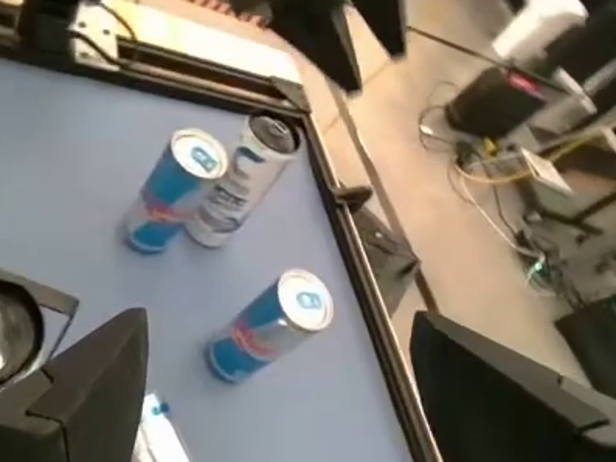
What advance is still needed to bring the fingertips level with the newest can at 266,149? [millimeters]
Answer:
347 mm.
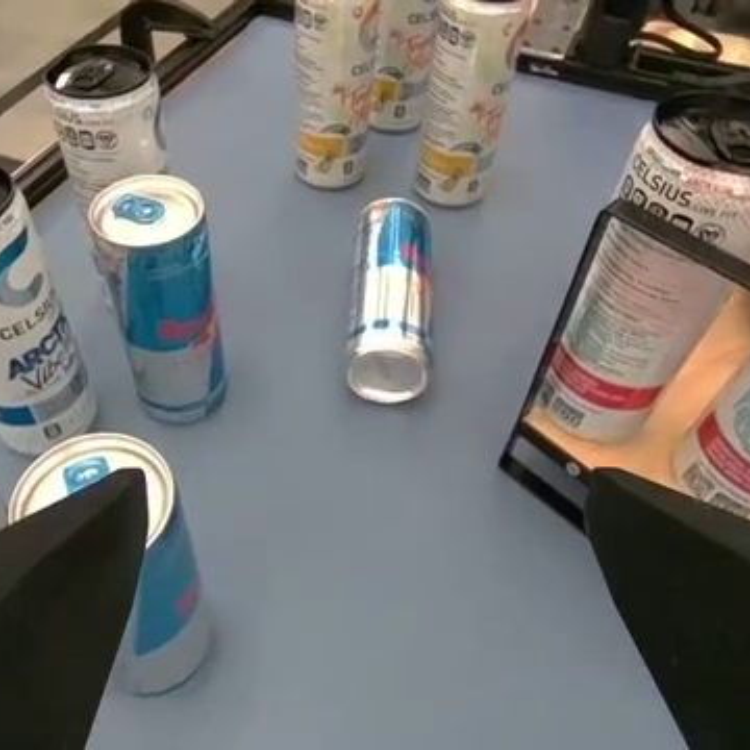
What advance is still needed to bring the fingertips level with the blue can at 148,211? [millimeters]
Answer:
212 mm.
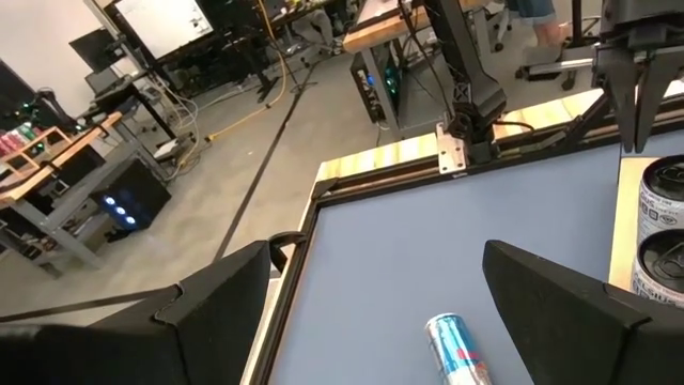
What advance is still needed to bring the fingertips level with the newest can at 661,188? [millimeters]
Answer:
173 mm.
